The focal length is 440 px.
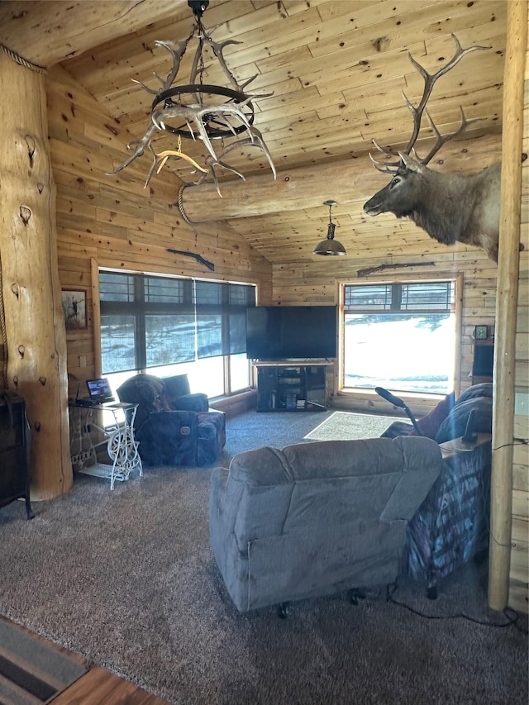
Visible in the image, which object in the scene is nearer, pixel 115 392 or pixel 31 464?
pixel 31 464

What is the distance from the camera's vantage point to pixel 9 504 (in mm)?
3592

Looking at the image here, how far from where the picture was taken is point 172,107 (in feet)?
8.20

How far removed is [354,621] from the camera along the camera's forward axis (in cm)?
223

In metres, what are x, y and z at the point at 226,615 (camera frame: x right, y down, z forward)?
(-0.20, 1.36, 2.30)

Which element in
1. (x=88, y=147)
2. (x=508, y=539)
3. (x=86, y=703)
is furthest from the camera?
(x=88, y=147)

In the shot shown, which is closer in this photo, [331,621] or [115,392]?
[331,621]

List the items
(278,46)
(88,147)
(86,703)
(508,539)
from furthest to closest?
(88,147) > (278,46) > (508,539) > (86,703)

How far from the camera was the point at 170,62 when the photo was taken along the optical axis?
3762 mm

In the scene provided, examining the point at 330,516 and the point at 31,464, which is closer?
the point at 330,516

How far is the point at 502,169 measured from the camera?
2.18 metres

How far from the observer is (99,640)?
2.14m

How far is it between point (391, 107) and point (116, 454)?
4.09 metres

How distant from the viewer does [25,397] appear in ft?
11.8

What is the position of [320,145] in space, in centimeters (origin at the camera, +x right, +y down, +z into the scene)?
(59, -219, 467)

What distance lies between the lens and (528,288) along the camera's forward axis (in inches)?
83.8

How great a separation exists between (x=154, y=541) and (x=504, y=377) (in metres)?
2.44

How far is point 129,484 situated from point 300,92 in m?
3.92

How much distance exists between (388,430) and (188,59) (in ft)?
12.0

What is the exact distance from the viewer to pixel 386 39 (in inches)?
136

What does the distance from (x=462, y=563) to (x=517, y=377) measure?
1115 mm

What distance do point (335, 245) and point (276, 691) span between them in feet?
14.1

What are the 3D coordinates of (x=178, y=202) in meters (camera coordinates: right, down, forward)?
(-1.06, -1.86, 5.48)
